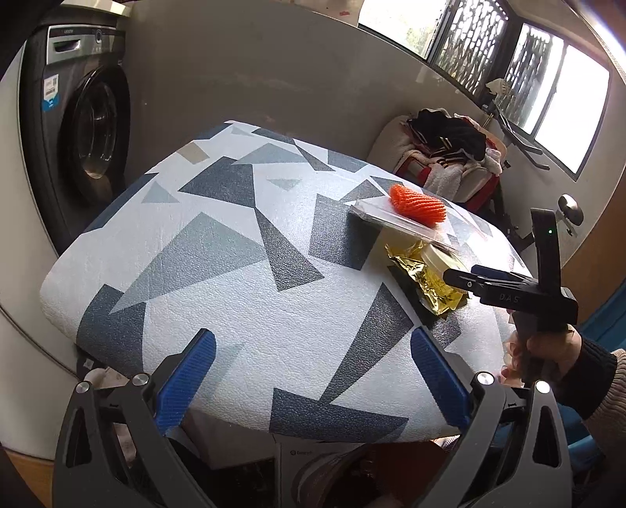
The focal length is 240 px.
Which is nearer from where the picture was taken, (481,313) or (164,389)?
(164,389)

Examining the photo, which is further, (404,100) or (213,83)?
(404,100)

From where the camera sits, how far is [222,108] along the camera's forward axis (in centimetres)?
88.4

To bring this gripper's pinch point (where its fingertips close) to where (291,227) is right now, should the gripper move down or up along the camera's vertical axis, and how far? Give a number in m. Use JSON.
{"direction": "up", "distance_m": 0.074}

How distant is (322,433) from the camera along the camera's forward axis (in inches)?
5.86

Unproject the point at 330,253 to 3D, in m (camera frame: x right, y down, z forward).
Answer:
(0.023, -0.008, 0.284)

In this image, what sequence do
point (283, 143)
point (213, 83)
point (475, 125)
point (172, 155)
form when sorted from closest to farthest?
point (172, 155) < point (283, 143) < point (213, 83) < point (475, 125)

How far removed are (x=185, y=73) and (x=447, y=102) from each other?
1502mm

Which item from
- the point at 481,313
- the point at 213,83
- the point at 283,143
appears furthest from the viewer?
the point at 213,83

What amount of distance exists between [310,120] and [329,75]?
0.26 metres

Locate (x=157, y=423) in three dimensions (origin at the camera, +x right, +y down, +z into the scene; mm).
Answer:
(-48, 51, 50)

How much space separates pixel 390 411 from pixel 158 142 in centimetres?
126.7

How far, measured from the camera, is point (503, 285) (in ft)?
0.56

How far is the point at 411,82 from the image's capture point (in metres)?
0.99

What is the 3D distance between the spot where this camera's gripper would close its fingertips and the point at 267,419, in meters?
0.09

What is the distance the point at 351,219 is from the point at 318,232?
0.242 feet

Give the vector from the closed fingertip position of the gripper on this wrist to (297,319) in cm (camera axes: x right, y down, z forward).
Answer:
(-1.2, 1.8, 7.9)

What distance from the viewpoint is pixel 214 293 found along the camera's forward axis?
200mm

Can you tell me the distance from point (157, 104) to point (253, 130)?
68.9 centimetres

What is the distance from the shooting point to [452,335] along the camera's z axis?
24.6 centimetres

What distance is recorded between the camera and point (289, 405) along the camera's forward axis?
154mm

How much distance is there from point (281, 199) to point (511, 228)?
4.334 feet

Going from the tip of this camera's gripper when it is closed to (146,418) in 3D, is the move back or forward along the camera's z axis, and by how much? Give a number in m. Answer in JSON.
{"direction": "back", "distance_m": 0.084}

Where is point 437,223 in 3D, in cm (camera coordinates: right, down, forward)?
(26.6, -7.6, 45.4)

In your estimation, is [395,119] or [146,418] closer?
[146,418]

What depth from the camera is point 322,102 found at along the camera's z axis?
3.287 ft

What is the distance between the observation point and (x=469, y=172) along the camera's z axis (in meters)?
0.87
